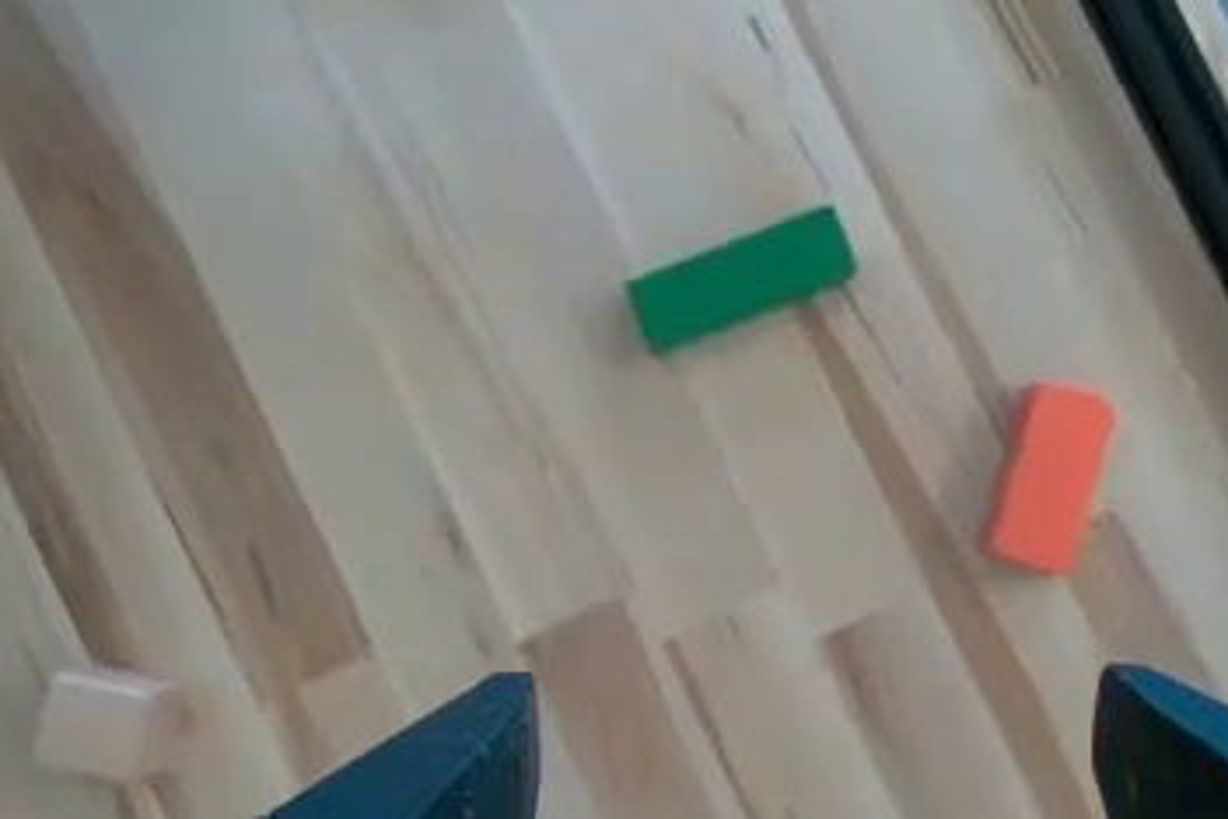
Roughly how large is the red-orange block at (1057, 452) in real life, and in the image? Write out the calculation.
Physical span ≈ 6.1 cm
Edge pixels: (1026, 564), (1076, 389)
Apparent span = sqrt((1076 - 1026)^2 + (564 - 389)^2) = 182 px
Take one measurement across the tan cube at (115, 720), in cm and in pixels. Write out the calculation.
Physical span ≈ 3.4 cm
Edge pixels: (104, 779), (125, 673)
Apparent span = sqrt((125 - 104)^2 + (779 - 673)^2) = 108 px
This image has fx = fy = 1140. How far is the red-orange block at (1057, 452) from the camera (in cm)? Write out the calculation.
Depth = focal length * physical span / apparent span = 1140 * 6.1 / 182 = 38.2 cm
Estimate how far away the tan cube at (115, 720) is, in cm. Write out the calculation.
Depth = focal length * physical span / apparent span = 1140 * 3.4 / 108 = 35.9 cm
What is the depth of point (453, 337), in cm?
39.0
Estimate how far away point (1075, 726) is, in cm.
39.2
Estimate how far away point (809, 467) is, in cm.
39.3
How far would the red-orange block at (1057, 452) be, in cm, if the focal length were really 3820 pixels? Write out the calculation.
Depth = focal length * physical span / apparent span = 3820 * 6.1 / 182 = 128.0 cm
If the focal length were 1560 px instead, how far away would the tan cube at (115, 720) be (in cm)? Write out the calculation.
Depth = focal length * physical span / apparent span = 1560 * 3.4 / 108 = 49.1 cm
